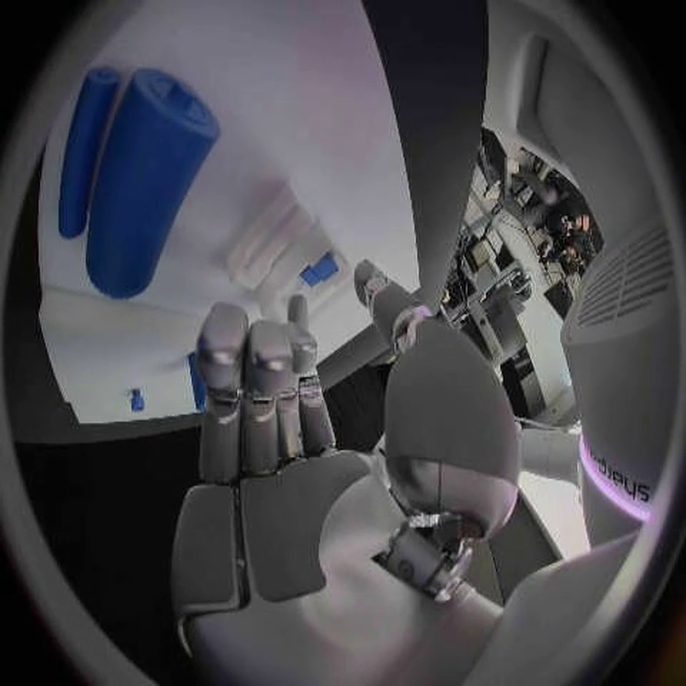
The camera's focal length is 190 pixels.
**Distance of the spot at pixel column 186, row 360 from the lens?**
0.148 m

**Distance of the spot at pixel column 306, row 246 from the lens?**
0.113 m

**Distance of the spot at pixel column 386, row 235 from the lens?**
0.165 m

**Distance of the spot at pixel column 292, row 243 from the lens?**
0.115 m

**Distance of the spot at pixel column 227, row 277 from the lens?**
0.116 m

